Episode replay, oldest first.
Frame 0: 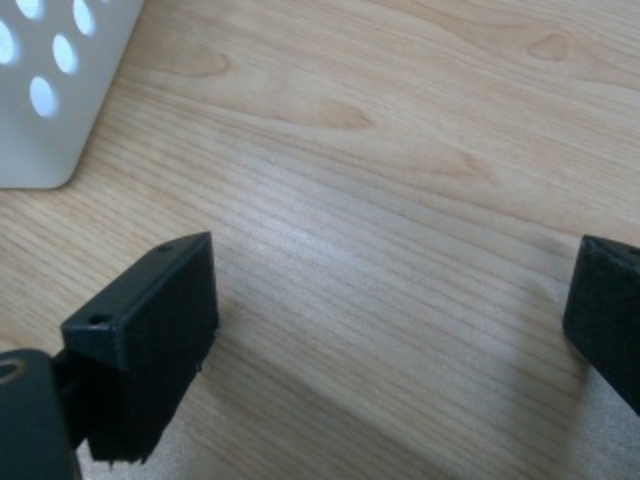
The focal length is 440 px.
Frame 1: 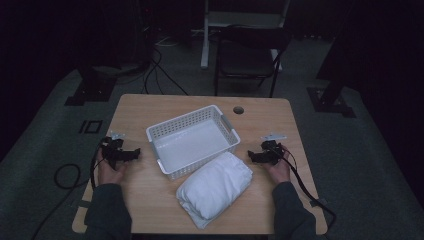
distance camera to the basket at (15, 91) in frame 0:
10 cm.
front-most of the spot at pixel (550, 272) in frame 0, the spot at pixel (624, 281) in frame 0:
The spot at pixel (624, 281) in frame 0.
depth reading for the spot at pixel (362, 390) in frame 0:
9 cm.
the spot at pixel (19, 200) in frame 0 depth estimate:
12 cm.
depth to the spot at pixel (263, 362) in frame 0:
10 cm.
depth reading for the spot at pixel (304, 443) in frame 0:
9 cm.
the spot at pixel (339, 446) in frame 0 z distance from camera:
9 cm.
